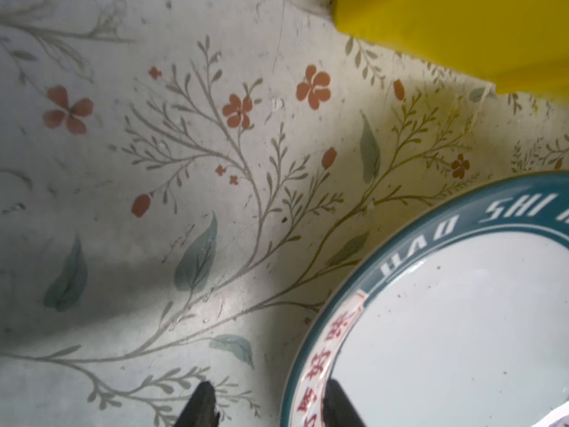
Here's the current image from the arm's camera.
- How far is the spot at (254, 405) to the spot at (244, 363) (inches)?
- I'd say 0.9 inches.
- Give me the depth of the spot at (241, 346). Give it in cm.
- It's 14.0 centimeters away.
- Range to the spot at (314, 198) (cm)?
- I'd estimate 14.5 centimeters.
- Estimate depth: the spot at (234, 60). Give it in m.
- Close to 0.119 meters.
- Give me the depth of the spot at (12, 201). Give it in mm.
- Around 95 millimeters.
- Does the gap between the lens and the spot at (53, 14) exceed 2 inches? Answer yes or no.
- Yes.
